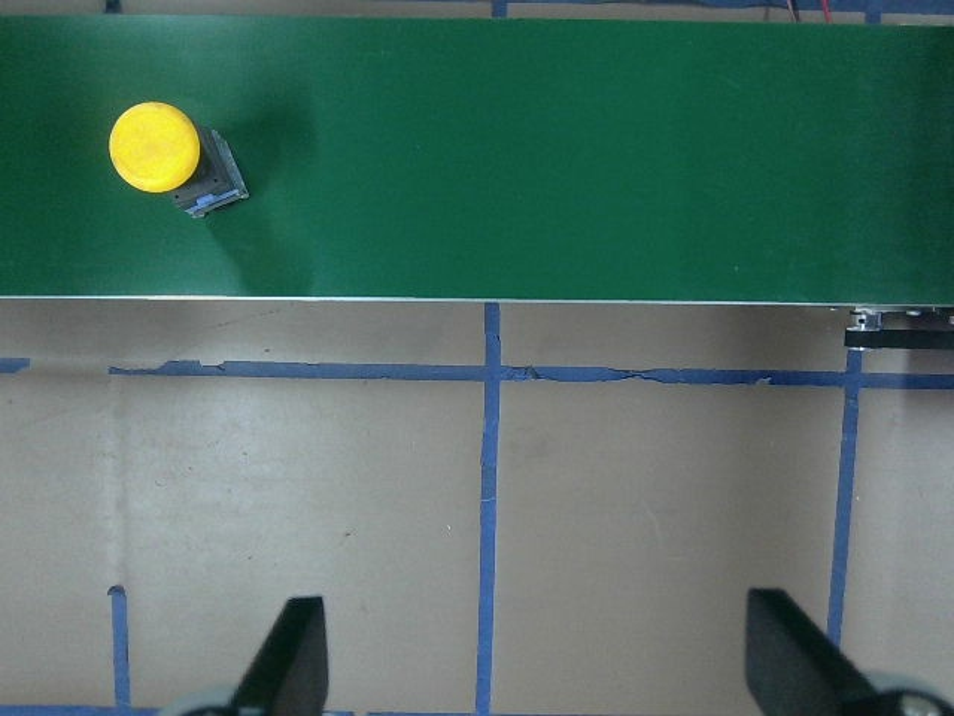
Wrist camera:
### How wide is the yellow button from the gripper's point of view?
Roughly 3.9 cm.

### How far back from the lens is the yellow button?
Roughly 31.2 cm.

